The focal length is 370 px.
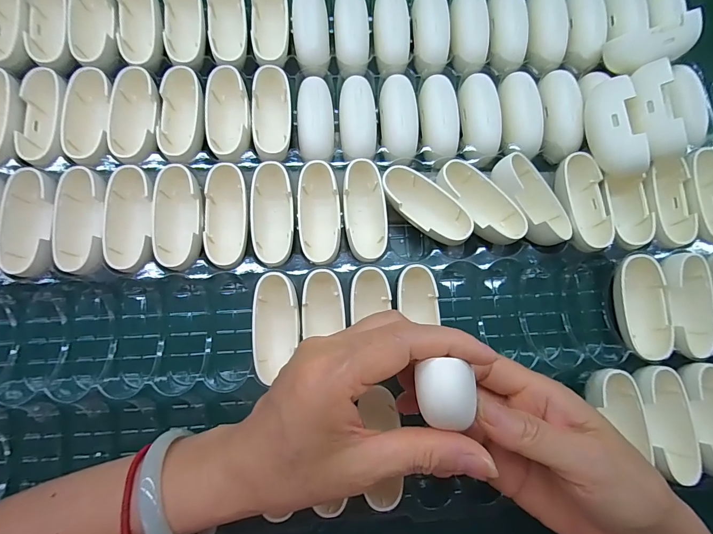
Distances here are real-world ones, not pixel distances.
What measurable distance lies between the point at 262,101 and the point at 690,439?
36.8 centimetres

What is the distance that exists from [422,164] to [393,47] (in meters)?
0.100

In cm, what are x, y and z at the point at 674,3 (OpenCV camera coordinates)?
(24.7, -20.4, 29.1)

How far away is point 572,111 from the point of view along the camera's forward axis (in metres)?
0.272

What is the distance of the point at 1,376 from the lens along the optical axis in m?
0.245

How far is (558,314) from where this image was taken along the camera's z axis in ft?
0.885

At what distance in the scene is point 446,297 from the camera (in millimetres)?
270

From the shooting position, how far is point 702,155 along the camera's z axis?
0.276 m

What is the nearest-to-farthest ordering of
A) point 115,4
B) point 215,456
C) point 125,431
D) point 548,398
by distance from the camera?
point 215,456 → point 548,398 → point 125,431 → point 115,4

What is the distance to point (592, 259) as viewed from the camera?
10.80 inches

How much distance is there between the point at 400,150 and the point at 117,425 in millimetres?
265

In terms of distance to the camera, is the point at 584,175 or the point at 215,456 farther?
the point at 584,175

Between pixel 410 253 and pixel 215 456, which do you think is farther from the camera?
pixel 410 253

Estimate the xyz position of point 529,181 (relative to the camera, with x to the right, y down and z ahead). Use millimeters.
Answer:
(121, -60, 261)

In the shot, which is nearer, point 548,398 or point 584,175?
point 548,398

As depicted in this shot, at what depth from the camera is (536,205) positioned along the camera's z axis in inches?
10.48

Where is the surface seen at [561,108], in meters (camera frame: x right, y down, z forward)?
(0.151, -0.116, 0.276)

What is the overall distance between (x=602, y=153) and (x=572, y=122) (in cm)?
3.3

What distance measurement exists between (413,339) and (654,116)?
0.245m

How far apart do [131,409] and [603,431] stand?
27.9 centimetres

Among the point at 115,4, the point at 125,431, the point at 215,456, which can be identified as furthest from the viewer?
the point at 115,4

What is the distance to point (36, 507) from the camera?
176 millimetres

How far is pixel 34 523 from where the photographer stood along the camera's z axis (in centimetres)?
17.1
